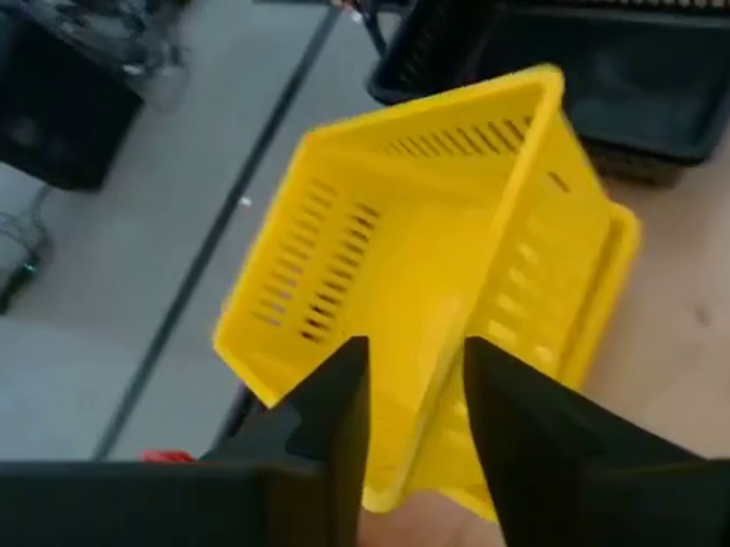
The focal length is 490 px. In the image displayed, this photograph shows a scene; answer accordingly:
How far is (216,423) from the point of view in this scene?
1364mm

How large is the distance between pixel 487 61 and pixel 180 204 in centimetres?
164.5

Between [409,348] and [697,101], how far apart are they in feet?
0.563

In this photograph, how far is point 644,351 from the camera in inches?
7.96

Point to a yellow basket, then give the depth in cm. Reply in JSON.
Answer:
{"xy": [411, 228], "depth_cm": 24.3}

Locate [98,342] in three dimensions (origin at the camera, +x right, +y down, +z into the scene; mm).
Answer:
(-942, 245, 1740)

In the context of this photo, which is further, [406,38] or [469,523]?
[406,38]

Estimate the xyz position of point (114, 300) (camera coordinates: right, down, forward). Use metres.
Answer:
(-0.896, 0.096, 1.767)

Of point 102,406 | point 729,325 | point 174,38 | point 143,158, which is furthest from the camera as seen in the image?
point 174,38

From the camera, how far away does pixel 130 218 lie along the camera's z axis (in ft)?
6.169

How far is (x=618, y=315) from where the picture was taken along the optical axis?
21.1cm

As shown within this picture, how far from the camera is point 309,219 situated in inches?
9.57

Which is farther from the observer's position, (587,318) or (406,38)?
(406,38)

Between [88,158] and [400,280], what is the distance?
2146 millimetres

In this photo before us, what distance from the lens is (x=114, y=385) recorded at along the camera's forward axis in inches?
63.96

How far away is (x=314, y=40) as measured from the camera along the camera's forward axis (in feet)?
5.540

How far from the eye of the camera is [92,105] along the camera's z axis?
1953mm

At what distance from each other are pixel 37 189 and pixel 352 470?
2.738 m
